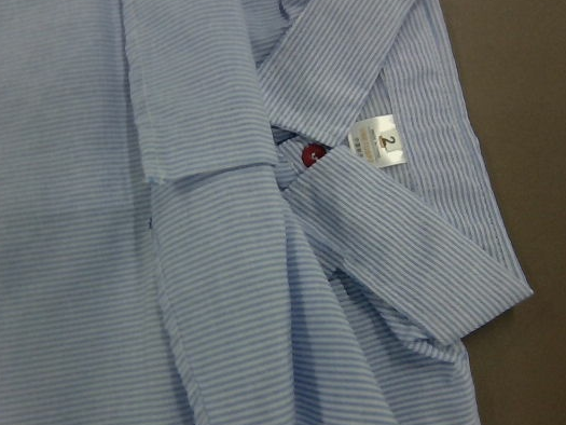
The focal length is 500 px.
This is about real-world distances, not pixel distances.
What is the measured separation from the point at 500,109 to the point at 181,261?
0.173 meters

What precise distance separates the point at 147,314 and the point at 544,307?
0.181m

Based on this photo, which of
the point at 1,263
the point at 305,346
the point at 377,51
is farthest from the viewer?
the point at 377,51

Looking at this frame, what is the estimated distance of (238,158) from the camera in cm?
21.4

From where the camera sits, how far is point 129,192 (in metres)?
0.232

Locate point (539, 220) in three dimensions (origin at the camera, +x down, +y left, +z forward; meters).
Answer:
(0.004, -0.122, 0.241)

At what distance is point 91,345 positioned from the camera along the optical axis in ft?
0.709

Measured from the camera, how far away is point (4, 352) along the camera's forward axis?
0.703 feet

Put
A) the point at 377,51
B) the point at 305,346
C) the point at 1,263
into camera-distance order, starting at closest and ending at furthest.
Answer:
the point at 305,346 → the point at 1,263 → the point at 377,51

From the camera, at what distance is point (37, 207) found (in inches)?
8.97

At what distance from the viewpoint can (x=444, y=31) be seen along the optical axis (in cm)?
25.5

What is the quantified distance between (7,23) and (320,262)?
196mm

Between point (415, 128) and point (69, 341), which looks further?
point (415, 128)

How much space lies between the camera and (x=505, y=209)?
9.52 inches

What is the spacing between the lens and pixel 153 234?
0.222 m

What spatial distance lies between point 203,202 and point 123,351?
75mm

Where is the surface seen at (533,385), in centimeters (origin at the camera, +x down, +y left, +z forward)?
(7.7, -11.1, 22.5)

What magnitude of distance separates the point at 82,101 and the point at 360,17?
0.142 m

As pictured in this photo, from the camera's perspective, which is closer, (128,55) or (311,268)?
(311,268)

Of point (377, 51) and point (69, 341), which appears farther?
point (377, 51)

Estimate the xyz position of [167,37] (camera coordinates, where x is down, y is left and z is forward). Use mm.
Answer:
(-84, 55, 237)

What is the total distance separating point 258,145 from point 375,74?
0.239 ft

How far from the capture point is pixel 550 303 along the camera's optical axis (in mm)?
233
